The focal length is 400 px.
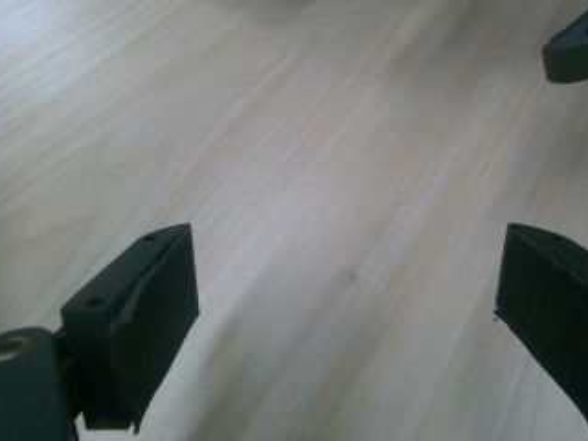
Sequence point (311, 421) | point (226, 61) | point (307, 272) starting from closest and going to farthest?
point (311, 421), point (307, 272), point (226, 61)

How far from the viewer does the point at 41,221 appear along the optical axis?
14.4 cm

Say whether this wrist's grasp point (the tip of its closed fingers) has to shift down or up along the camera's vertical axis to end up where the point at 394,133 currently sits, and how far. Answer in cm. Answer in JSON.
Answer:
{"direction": "up", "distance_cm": 4.5}

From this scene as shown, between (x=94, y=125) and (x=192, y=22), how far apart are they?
71mm

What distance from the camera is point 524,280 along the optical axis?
82 mm

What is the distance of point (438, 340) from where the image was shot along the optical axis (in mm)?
133

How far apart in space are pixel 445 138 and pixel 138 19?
0.15m

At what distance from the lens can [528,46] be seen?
0.658ft

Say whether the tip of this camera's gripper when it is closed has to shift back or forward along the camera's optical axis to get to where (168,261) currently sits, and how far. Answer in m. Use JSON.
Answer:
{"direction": "back", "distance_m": 0.032}

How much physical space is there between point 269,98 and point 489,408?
0.14m

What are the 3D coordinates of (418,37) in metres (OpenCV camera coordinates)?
(0.063, -0.092, 0.198)

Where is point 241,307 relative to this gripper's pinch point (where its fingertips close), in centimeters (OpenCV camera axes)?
(-3.1, 2.2, 2.2)

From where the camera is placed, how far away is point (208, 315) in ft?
0.44

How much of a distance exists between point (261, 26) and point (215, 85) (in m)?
0.04

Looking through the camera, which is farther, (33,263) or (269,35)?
(269,35)

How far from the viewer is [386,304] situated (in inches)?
5.42

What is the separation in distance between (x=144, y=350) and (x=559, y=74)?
136 mm

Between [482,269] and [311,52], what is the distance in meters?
0.12

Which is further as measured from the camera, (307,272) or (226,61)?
(226,61)

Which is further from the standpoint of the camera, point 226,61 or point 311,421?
point 226,61

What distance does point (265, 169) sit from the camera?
15.9cm

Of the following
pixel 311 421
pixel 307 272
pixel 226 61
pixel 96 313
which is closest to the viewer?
pixel 96 313

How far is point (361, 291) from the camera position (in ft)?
0.46

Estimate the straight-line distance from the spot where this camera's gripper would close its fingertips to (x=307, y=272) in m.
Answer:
0.03

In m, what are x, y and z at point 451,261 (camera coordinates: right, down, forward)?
(0.059, 0.015, 0.146)

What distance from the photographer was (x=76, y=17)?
189mm

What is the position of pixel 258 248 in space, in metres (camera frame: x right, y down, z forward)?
(-0.013, 0.010, 0.144)
